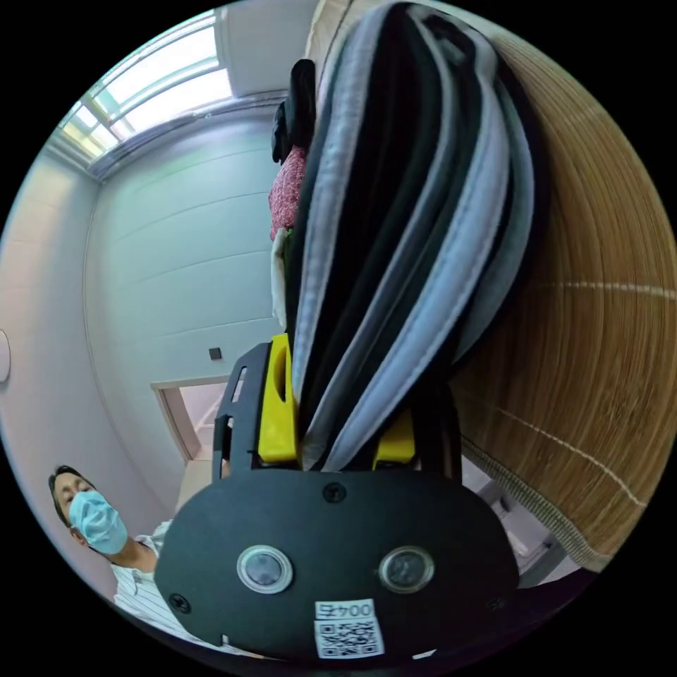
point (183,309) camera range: 168 cm
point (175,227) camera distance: 141 cm
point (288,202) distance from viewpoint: 78 cm
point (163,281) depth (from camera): 153 cm
